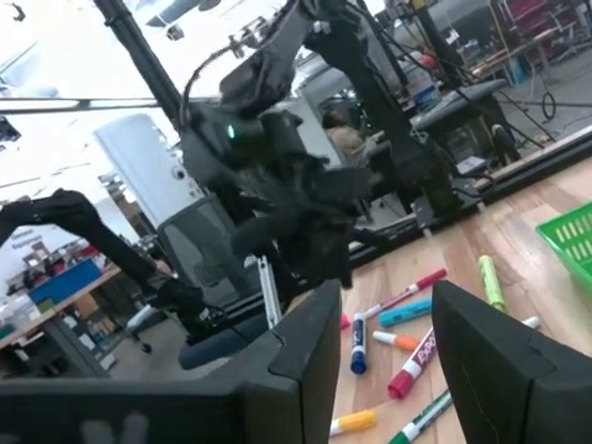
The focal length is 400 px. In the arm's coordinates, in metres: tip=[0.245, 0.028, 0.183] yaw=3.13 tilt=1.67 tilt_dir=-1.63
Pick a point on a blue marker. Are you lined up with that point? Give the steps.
Blue marker: pixel (413, 310)
Where the gripper would land, going straight down: below the image
Gap right in the image ≈ -0.016 m
Gap up in the image ≈ 0.358 m
Image right, in the arm's axes = (cos(yaw), sin(yaw)) = (cos(3.13), sin(3.13)) = (-1.000, 0.012)
Image up, in the arm's axes = (-sin(yaw), cos(yaw)) = (-0.012, -1.000)
Move = gap right * image right + gap up * image up = -0.016 * (-1.000, 0.012) + 0.358 * (-0.012, -1.000) = (0.012, -0.358) m
Goal = tip + move = (0.245, 0.028) + (0.012, -0.358) = (0.257, -0.330) m
Distance to move = sqrt(0.012^2 + (-0.358)^2) = 0.358 m
Lined up (within 0.02 m)? 0.358 >= 0.02, so no
